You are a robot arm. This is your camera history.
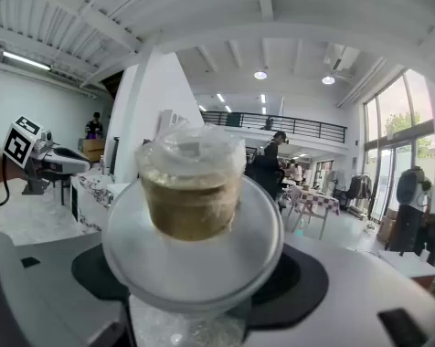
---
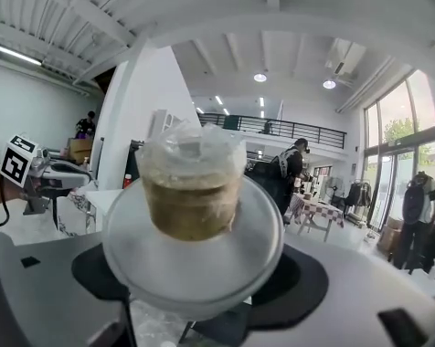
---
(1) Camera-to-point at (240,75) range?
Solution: 21.0ft
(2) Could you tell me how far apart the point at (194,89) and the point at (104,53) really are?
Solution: 20.5ft
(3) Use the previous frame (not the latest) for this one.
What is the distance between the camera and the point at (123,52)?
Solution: 5.0ft
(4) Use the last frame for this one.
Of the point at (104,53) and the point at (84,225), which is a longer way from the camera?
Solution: the point at (104,53)
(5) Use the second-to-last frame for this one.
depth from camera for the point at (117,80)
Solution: 7.6ft
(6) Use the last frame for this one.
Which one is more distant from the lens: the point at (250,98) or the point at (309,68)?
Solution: the point at (250,98)
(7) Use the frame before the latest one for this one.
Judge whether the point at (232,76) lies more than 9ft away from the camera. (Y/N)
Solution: Y
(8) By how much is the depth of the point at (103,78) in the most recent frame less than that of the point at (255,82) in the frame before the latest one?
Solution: 14.1ft
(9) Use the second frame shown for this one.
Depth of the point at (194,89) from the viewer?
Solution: 23.1ft
